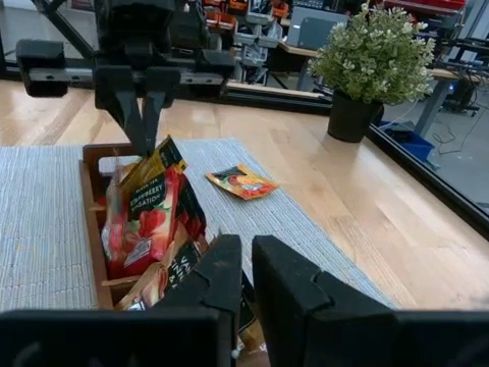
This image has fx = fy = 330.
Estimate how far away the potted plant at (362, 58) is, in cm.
53.6
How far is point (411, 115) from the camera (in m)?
3.059
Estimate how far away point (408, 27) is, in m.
0.496
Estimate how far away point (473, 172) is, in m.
2.566
